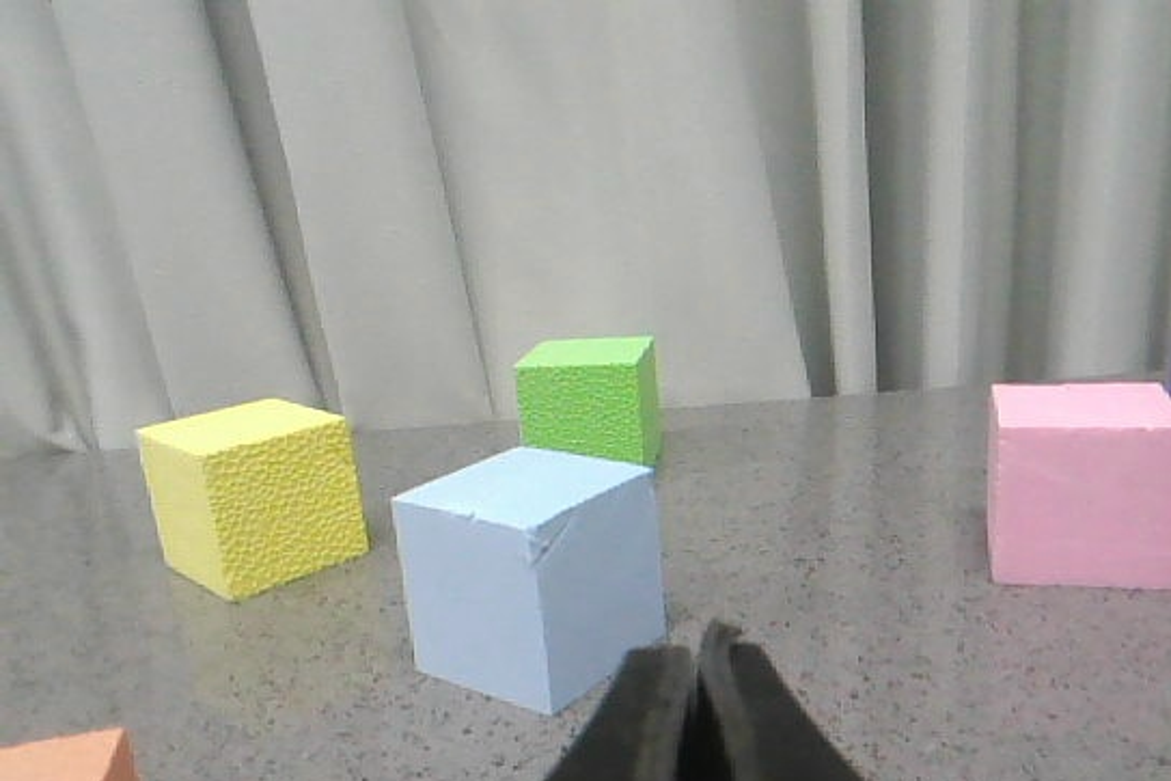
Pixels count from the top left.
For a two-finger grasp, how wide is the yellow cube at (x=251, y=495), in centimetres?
Best guess: 8.6 centimetres.

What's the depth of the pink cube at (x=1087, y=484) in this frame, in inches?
Roughly 14.4 inches from the viewpoint.

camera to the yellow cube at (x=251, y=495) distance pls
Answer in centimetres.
The yellow cube at (x=251, y=495) sits about 40.9 centimetres away.

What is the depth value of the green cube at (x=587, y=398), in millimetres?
Somewhere near 507 millimetres.

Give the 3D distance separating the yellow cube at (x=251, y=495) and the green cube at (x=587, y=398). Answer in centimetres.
About 16.1 centimetres apart.

